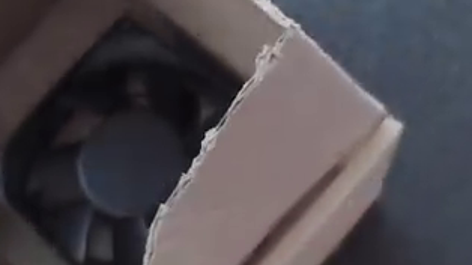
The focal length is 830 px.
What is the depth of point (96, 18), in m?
0.371
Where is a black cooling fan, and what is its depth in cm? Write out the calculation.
Pixel: (90, 167)
Endpoints: (50, 240), (205, 55)
Size in the image = √((205 - 50)² + (240 - 55)²) = 241 px
Actual size ≈ 10.1 cm
Depth = focal length × actual size / size in the image = 830 × 10.1 / 241 = 34.8 cm
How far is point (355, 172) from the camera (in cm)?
25.0
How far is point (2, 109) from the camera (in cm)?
35.5
